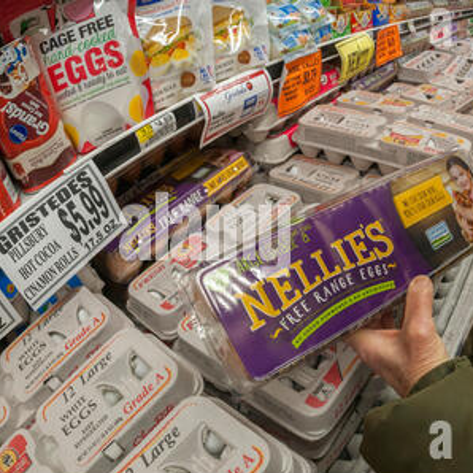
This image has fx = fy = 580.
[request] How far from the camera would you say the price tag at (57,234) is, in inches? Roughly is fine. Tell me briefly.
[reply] 23 inches, roughly.
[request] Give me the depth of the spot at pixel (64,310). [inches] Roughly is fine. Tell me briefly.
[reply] Maybe 26 inches.
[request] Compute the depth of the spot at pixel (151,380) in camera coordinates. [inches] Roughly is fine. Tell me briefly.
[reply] Looks like 23 inches.
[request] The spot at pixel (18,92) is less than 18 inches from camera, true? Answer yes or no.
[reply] No
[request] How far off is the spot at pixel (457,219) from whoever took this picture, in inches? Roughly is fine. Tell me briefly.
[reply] 24 inches from the camera.
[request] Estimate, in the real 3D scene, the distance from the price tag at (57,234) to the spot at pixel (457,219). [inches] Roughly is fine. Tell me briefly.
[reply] About 17 inches, straight-line.
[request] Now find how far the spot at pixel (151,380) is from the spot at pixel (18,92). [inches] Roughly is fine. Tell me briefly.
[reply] Roughly 13 inches in a straight line.
